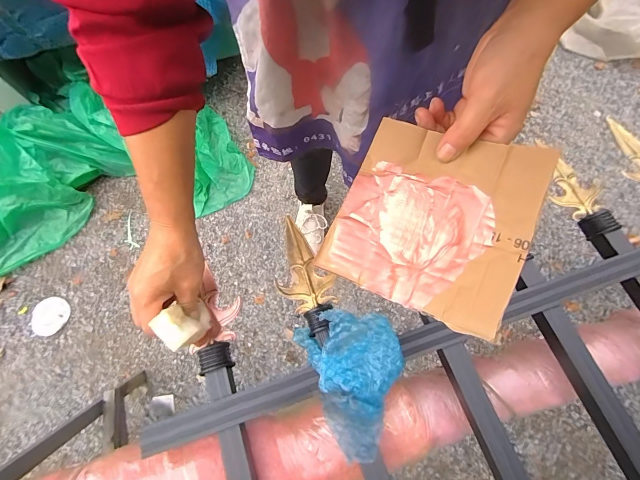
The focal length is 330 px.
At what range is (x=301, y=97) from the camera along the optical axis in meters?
0.501

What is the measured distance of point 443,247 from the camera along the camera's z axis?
10.91 inches

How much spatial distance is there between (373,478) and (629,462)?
0.279m

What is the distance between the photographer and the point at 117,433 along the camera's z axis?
74.5 cm

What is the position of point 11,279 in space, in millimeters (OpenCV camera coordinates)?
(-981, 126, 1049)

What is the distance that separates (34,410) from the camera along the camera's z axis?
3.110 feet

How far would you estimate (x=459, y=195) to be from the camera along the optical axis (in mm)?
281

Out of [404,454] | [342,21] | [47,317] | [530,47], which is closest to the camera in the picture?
[530,47]

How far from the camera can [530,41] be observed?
24.0 centimetres

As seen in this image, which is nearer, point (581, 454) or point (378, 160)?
point (378, 160)

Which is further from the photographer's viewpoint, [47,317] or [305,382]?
[47,317]

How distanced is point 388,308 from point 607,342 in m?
0.603

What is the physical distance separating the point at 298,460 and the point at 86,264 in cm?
101.9

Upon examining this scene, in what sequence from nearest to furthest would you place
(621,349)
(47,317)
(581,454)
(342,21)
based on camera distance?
(342,21), (621,349), (581,454), (47,317)

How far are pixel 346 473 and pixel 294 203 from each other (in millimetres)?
853

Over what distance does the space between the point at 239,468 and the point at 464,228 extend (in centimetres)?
33.3

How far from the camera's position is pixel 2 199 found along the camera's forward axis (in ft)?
3.377

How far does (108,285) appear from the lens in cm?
102.6

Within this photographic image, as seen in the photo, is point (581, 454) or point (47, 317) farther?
point (47, 317)

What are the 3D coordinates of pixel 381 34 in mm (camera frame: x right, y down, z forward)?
(63, -207, 330)

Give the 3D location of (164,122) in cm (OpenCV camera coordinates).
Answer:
(-14.1, -10.7, 30.0)

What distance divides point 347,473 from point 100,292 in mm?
979

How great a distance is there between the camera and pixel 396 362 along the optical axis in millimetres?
364
